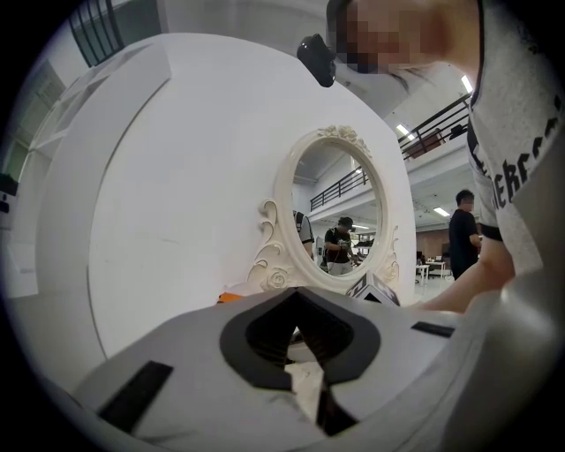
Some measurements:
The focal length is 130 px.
Prompt: Report the depth value at point 307,237. Reply in plain English.
Response: The depth at point 307,237 is 44.4 cm.

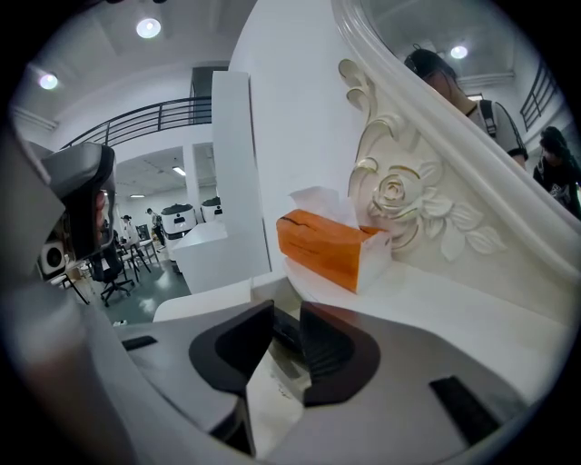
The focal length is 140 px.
Prompt: Report the depth value at point 192,272. Reply in plain English.
Response: The depth at point 192,272 is 72.0 cm.

